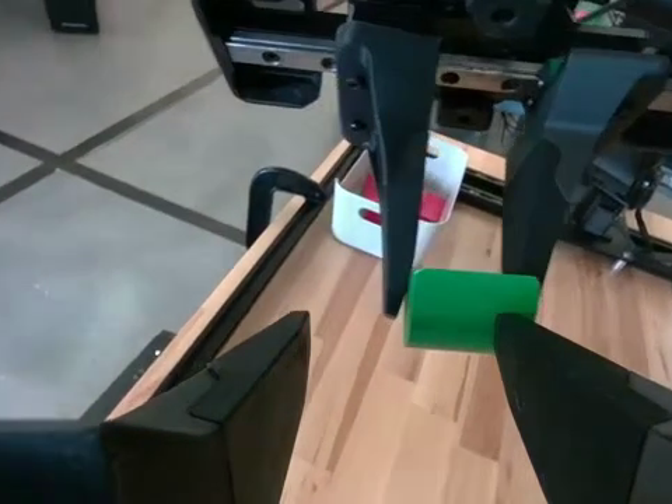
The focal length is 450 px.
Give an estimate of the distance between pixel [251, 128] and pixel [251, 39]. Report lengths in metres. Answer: Straight line: 2.4 m.
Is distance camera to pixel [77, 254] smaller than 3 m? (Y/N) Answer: Y
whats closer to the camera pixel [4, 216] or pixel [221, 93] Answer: That's pixel [4, 216].
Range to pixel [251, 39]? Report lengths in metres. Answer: Its depth is about 0.2 m.
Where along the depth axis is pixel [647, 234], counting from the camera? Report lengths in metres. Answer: 0.7 m.
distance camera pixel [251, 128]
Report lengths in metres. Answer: I'd estimate 2.4 m.
